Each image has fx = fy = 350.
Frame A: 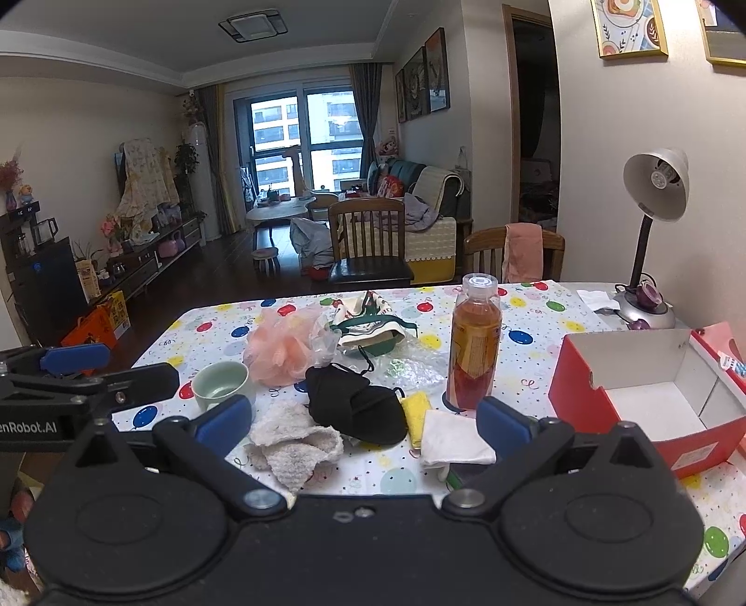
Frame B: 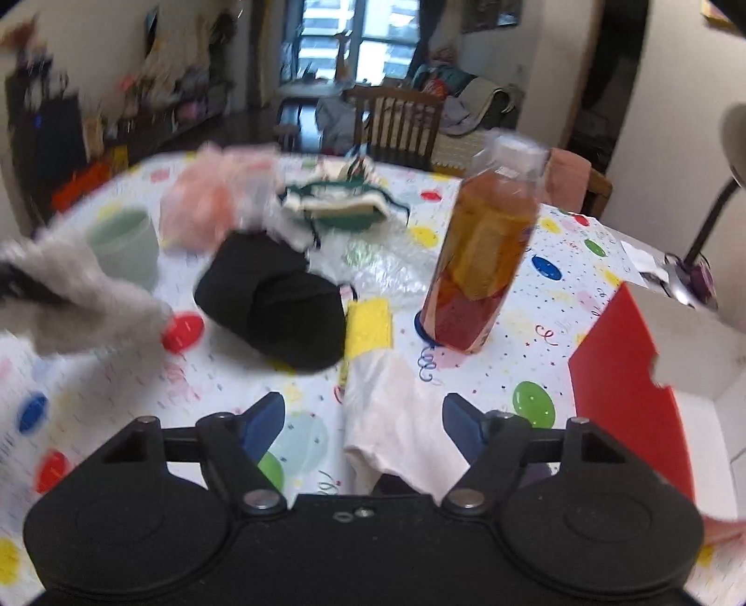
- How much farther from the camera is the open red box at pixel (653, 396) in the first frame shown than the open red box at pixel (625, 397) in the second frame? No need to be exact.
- 20 cm
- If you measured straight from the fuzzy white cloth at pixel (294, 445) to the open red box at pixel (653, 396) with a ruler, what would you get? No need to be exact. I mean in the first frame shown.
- about 53 cm
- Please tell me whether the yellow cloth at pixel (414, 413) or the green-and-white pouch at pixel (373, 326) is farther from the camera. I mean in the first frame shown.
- the green-and-white pouch
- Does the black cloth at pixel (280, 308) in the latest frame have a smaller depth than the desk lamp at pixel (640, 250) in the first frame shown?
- yes
